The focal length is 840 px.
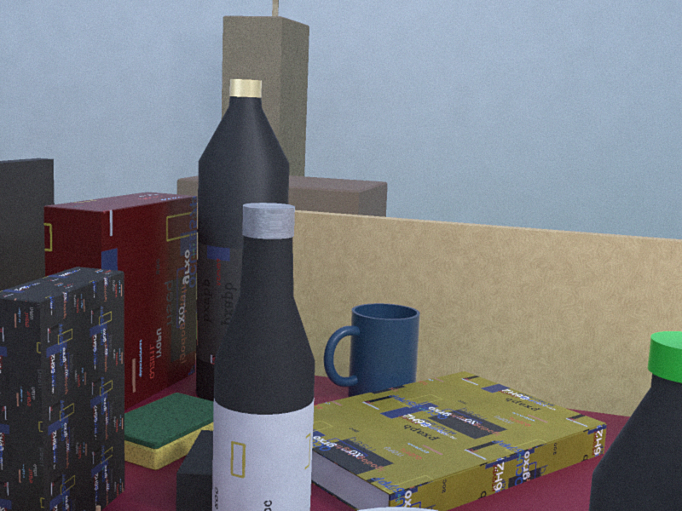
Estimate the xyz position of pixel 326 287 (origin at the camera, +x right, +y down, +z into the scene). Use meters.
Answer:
(-0.019, 0.042, 1.101)

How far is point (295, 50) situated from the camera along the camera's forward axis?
2.56 meters

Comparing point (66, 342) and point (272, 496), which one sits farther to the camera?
point (66, 342)

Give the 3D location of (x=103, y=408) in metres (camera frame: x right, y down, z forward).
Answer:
(-0.166, 0.107, 0.588)

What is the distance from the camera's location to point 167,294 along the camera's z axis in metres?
0.84

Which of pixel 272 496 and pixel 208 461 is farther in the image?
pixel 208 461

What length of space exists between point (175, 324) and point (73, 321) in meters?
0.32

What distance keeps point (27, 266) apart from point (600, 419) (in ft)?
2.10

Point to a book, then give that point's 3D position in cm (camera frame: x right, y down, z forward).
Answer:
(443,443), at (8.2, 15.0, 67.4)

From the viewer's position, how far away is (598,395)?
1.02 meters

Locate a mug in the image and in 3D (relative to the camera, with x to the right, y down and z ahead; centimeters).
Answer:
[377, 348], at (3.5, 9.1, 81.9)

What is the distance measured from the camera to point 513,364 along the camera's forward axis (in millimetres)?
1047

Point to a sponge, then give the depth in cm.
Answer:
(165, 429), 68.7 cm

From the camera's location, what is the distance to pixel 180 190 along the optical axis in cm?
193.4

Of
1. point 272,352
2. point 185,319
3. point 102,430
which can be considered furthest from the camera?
point 185,319

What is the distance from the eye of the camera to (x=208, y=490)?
1.952 feet

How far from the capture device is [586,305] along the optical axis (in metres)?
1.01

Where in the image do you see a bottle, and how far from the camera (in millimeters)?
(264, 378), 476 millimeters

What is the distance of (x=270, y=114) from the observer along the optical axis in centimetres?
248.6

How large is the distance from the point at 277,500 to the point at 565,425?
1.075 ft

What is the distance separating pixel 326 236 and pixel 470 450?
479mm
